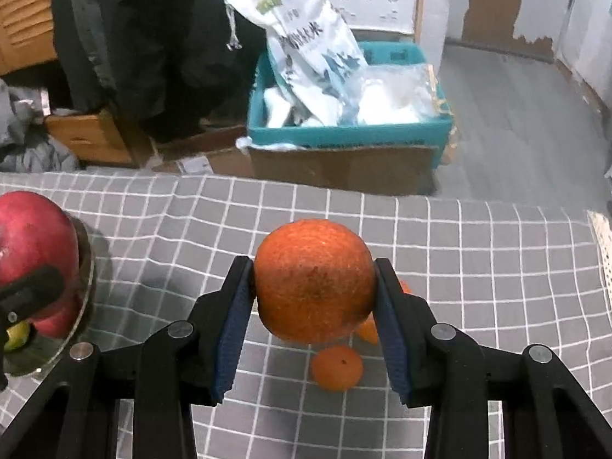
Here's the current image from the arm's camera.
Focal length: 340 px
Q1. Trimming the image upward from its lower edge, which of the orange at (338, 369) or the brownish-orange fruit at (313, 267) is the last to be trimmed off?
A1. The brownish-orange fruit.

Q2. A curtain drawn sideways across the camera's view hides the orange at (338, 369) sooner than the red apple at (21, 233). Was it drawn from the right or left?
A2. Right.

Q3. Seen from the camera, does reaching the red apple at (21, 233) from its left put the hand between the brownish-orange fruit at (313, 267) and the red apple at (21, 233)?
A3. No.

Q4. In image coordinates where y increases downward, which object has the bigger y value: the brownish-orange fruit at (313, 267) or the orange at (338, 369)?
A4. The orange.

